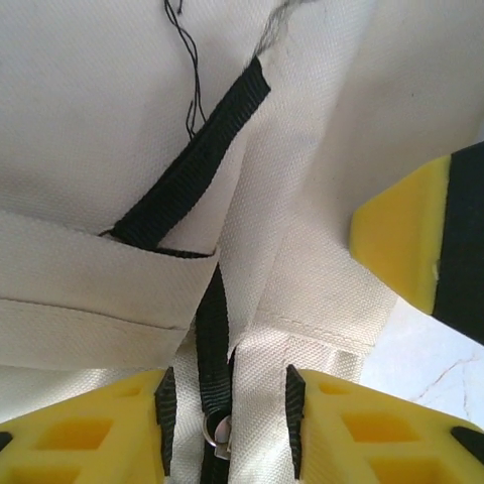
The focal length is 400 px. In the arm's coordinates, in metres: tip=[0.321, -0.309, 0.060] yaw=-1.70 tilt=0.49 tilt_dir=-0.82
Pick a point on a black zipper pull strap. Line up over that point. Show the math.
Black zipper pull strap: at (214, 334)
Where the gripper would land: (203, 348)
Gap right in the picture ≈ 0.003 m
Gap up in the picture ≈ 0.004 m
Picture right, in the arm's axes = (cos(yaw), sin(yaw)) = (cos(-1.70), sin(-1.70)) = (-0.129, -0.992)
Picture up, in the arm's axes = (-sin(yaw), cos(yaw)) = (0.992, -0.129)
Move = gap right * picture right + gap up * picture up = 0.003 * (-0.129, -0.992) + 0.004 * (0.992, -0.129) = (0.004, -0.003) m
New position = tip + move = (0.321, -0.309) + (0.004, -0.003) = (0.325, -0.312) m
Length of the move = sqrt(0.004^2 + (-0.003)^2) = 0.005 m
Lined up already (within 0.02 m)? 0.005 < 0.02, so yes
